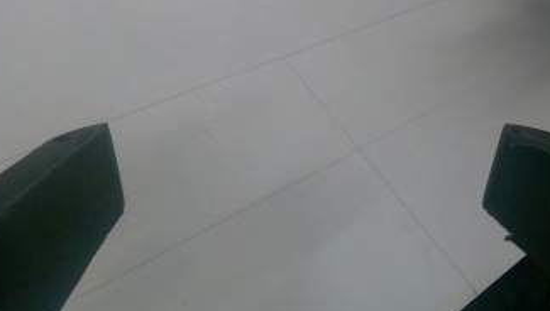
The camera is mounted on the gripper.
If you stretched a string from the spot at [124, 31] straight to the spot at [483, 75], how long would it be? 279 millimeters
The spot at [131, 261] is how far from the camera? 187 millimeters
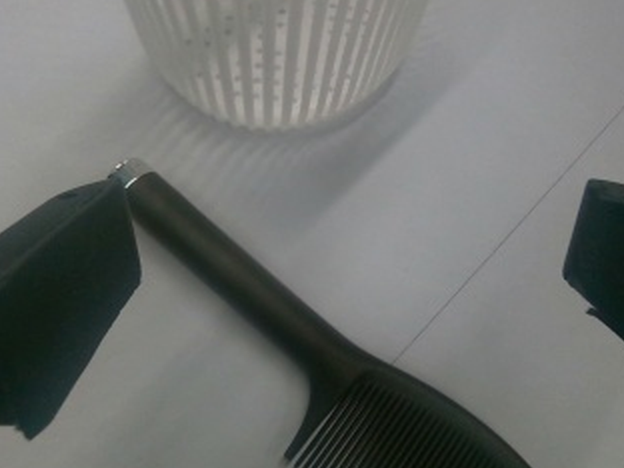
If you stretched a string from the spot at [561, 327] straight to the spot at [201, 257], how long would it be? 150 millimeters
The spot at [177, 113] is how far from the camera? 190 millimeters
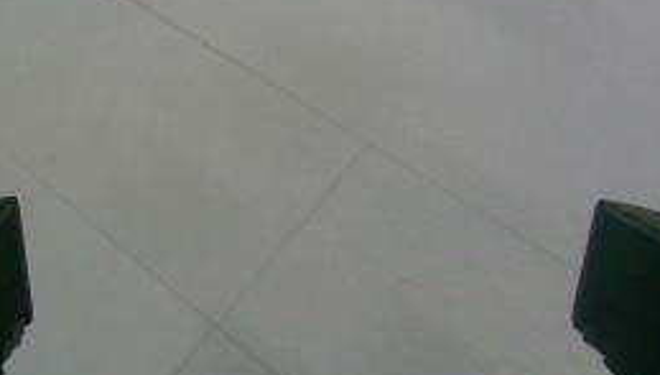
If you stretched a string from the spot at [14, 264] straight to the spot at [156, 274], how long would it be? 116 millimeters
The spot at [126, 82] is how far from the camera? 230 millimeters
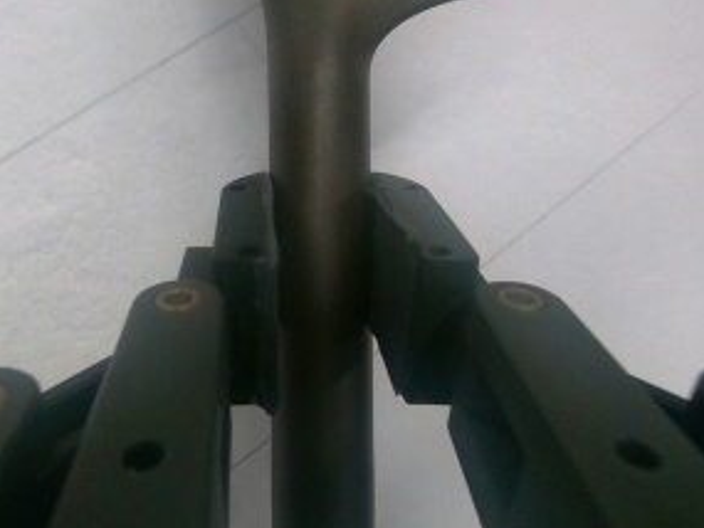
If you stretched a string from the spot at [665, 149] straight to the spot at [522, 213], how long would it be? 51 millimeters
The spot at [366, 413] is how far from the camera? 104 millimeters
